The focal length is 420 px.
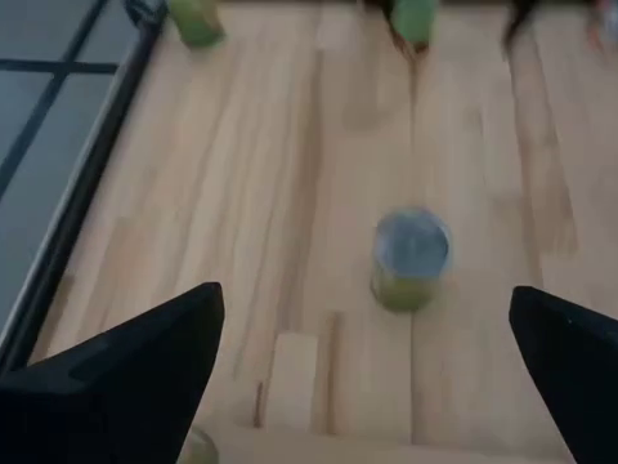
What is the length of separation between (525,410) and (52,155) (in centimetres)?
192.6

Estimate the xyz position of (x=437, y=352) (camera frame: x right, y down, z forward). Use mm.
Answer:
(127, 119, 403)

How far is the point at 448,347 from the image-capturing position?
404 millimetres

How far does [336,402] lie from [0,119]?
2112mm

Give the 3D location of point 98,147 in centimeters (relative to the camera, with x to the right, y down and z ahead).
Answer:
(-27.0, -10.8, 55.4)

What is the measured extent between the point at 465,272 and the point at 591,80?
0.353m

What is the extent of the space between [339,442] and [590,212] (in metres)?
0.377

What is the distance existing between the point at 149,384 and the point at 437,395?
1.210ft

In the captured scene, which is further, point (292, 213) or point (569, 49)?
point (569, 49)

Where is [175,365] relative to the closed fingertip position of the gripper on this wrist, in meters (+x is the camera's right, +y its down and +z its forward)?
(-0.044, 0.006, -0.027)

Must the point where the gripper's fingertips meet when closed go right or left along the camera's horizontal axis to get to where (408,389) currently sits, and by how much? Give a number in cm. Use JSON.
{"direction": "right", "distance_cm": 7.7}

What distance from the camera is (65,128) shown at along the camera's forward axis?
71.91 inches

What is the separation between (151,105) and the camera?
599mm

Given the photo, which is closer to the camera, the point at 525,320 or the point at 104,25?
the point at 525,320

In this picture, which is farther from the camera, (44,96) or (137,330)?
(44,96)

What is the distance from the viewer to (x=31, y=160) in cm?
176.0

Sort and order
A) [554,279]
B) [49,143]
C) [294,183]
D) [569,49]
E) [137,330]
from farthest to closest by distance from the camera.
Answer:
[49,143]
[569,49]
[294,183]
[554,279]
[137,330]

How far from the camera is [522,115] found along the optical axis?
0.530 meters

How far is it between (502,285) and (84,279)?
18.05 inches

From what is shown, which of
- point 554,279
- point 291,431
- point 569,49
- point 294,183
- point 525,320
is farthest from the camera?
point 569,49

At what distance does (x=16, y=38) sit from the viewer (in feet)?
7.040

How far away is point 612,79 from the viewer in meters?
0.544

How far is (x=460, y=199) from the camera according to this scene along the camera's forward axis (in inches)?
18.90

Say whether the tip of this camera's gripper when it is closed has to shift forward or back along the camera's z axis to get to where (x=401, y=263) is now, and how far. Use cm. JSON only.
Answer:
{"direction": "forward", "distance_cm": 24.4}

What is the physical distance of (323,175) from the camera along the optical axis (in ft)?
1.688

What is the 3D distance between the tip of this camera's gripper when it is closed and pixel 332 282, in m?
0.342

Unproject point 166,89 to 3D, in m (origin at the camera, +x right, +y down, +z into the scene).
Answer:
(-0.202, -0.203, 0.610)
